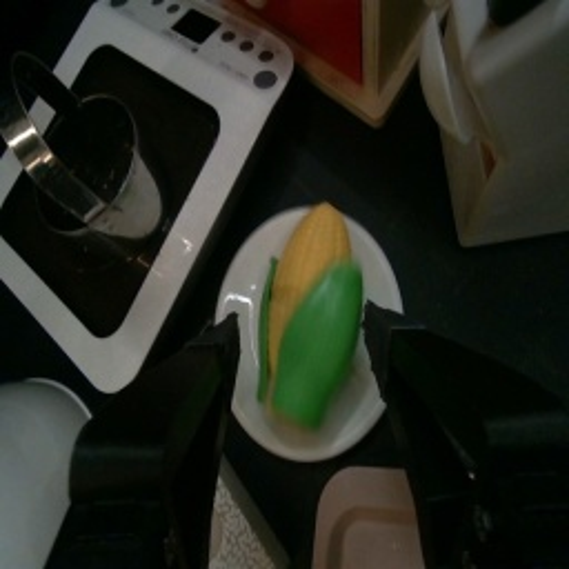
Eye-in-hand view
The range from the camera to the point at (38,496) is 15.9 cm.
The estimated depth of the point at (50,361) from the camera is 22.5 cm.
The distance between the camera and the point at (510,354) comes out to 16.7 cm.
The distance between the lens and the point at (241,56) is 20.5 cm.
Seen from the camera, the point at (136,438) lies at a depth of 7.2 cm.
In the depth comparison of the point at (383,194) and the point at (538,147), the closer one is the point at (538,147).
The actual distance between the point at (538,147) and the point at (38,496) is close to 23.0 cm.
